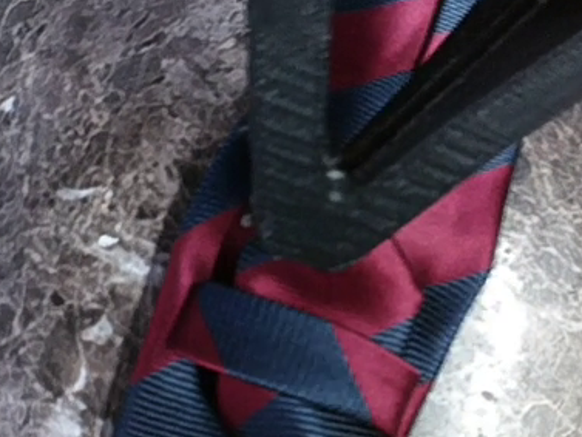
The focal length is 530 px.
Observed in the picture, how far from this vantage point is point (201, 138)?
118mm

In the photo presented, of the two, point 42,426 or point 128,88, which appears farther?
point 128,88

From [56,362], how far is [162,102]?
0.205 ft

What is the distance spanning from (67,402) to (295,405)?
52mm

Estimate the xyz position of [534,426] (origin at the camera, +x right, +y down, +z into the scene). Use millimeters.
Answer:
(55, 48, 105)

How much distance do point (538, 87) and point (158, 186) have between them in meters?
0.082

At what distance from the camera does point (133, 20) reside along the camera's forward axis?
0.411 feet

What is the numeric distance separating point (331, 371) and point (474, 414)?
4.4 centimetres

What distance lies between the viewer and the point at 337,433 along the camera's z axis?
3.17 inches

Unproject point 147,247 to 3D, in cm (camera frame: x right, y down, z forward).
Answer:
(-3.1, 0.6, 11.0)

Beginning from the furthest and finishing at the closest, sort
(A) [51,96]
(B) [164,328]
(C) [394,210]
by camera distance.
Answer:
1. (A) [51,96]
2. (B) [164,328]
3. (C) [394,210]

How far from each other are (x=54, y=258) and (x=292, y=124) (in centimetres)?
6.9

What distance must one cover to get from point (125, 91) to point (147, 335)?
2.28 inches

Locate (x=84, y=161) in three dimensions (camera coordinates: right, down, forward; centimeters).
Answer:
(-4.7, -1.3, 11.4)

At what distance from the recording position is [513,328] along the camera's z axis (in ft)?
0.366

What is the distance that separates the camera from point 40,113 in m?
0.116

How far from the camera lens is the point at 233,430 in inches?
3.37

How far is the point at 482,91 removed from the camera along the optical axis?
63 mm

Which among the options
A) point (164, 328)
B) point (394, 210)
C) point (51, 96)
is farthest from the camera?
point (51, 96)

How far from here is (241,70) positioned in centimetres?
12.3

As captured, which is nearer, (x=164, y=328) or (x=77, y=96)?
(x=164, y=328)

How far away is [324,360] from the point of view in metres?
0.085

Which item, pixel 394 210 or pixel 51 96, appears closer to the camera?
pixel 394 210
